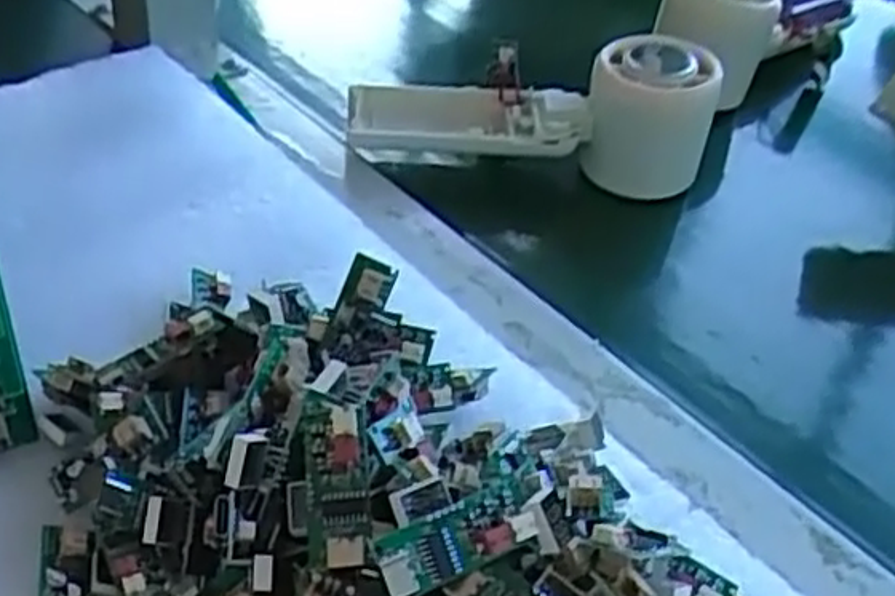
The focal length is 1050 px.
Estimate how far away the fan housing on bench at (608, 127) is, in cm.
47.4
